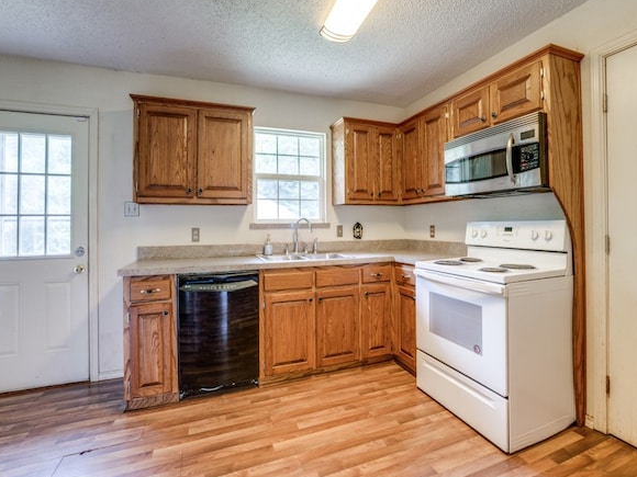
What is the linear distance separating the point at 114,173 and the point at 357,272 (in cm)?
209

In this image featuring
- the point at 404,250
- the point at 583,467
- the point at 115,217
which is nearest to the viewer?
the point at 583,467

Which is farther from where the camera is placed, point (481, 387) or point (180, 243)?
point (180, 243)

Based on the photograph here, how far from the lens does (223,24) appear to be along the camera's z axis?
2.16 meters

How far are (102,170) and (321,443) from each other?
2.50m

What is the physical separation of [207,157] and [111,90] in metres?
0.95

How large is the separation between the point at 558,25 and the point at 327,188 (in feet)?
6.69

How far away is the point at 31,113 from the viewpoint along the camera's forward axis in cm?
248

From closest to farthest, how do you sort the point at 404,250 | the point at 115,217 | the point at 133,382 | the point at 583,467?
the point at 583,467
the point at 133,382
the point at 115,217
the point at 404,250

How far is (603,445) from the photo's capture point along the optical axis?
195 centimetres

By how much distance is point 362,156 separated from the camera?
125 inches

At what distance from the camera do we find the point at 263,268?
2490 mm

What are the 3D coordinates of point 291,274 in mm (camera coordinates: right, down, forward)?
(-204, 268, 2569)

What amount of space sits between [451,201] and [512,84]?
1106mm

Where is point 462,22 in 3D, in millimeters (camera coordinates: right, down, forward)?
(931, -1401, 2225)

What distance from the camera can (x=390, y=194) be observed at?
332 cm

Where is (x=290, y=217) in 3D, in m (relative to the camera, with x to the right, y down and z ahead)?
(-0.27, -0.20, 3.29)

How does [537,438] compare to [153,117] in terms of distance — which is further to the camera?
[153,117]

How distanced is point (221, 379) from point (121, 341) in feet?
3.14

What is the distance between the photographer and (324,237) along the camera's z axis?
11.0 ft

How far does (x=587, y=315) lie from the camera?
209 cm

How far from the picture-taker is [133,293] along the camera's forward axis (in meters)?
2.20

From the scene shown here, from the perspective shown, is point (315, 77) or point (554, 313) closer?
point (554, 313)
